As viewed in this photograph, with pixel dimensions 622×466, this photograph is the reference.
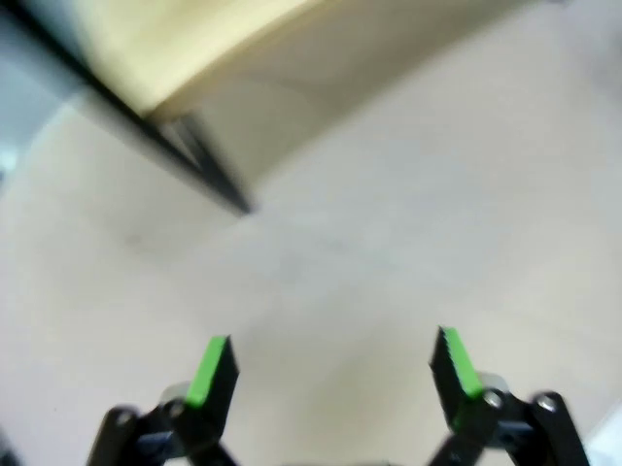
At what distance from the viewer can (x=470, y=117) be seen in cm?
25.9

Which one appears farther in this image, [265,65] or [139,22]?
[265,65]

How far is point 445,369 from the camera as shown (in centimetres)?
11.0

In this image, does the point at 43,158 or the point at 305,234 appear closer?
the point at 305,234

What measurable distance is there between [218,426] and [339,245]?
0.583ft

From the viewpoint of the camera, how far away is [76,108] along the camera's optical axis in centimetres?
28.8

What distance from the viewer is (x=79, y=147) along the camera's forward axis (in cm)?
28.3

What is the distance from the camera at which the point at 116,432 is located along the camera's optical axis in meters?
0.073

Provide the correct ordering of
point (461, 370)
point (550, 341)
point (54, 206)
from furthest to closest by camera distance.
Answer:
point (54, 206), point (550, 341), point (461, 370)

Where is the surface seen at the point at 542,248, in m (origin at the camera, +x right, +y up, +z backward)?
(0.189, -0.008, -0.246)

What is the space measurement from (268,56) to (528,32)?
25.9 cm

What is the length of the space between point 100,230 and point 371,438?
0.938 feet

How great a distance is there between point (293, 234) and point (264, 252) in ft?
0.083

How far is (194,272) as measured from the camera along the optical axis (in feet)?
0.864

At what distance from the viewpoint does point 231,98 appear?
276 mm

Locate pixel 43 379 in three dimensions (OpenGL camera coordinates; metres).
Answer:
(-0.273, -0.143, -0.262)

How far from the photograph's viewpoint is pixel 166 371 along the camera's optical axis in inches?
10.10

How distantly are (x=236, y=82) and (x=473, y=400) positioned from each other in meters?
0.285

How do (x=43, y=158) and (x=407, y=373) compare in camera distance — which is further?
(x=43, y=158)

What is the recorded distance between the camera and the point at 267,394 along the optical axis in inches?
9.87

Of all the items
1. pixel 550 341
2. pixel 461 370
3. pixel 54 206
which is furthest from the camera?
pixel 54 206

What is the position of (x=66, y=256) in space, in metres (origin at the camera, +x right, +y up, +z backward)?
(-0.228, -0.017, -0.272)

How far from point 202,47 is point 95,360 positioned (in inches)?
11.10
